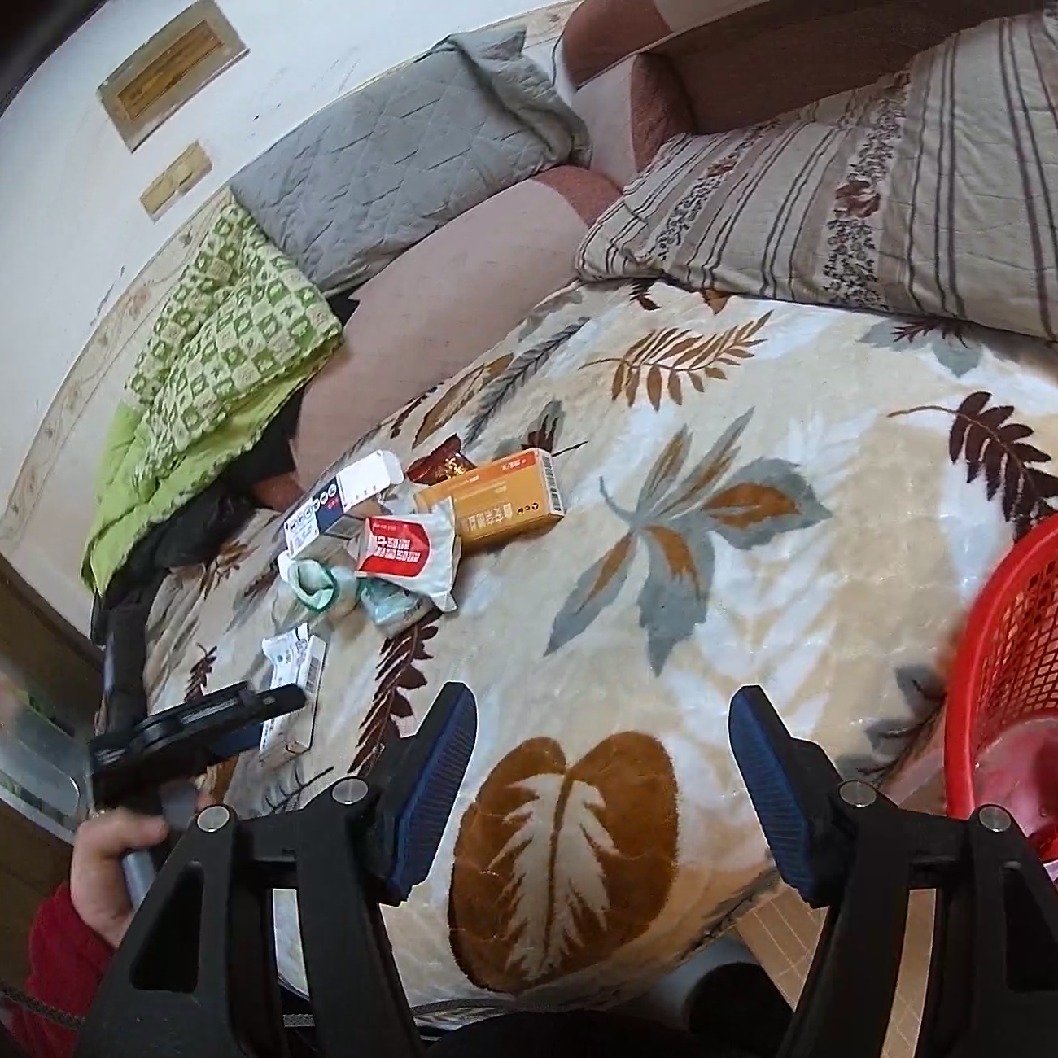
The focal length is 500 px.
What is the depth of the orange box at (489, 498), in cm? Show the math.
Actual size ≈ 5.2 cm
Opposite edges: (478, 467), (504, 539)
Size in pixels = √((504 - 478)² + (539 - 467)²) = 77 px
Distance = focal length · actual size / size in pixels = 500 · 5.2 / 77 = 33.8 cm
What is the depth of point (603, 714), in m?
0.22
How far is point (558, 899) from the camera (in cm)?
18.1
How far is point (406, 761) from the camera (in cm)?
8.6
